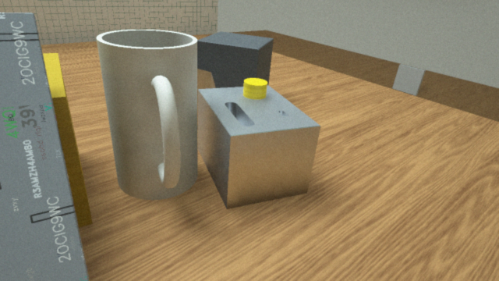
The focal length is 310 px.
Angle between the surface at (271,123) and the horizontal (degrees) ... 0
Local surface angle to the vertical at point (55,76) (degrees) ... 90
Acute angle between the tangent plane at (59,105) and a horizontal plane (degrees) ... 90
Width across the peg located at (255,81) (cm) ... 2
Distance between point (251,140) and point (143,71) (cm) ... 8
